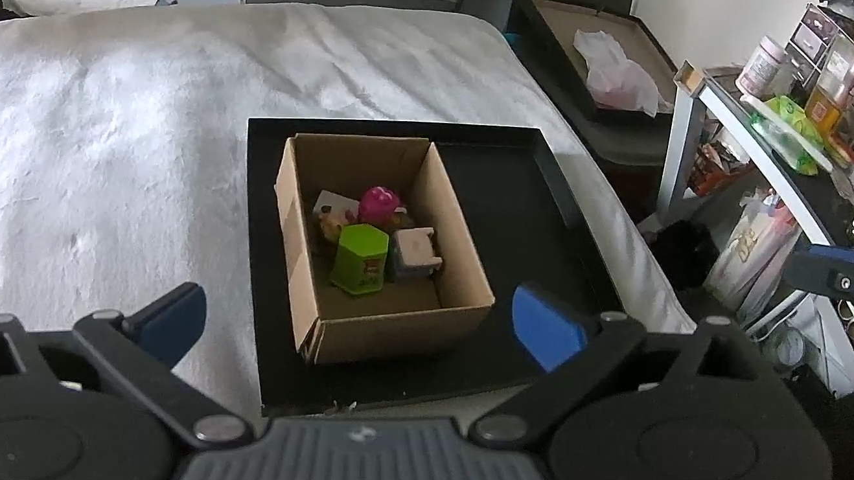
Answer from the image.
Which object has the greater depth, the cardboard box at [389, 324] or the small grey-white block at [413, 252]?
the small grey-white block
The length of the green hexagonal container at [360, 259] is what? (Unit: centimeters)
about 7.0 cm
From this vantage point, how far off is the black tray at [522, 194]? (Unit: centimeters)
about 61.7 cm
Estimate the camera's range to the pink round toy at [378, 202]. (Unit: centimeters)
about 46.7 cm
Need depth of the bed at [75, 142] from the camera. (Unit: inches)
about 21.3 in
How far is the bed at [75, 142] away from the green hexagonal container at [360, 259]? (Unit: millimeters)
about 398 mm
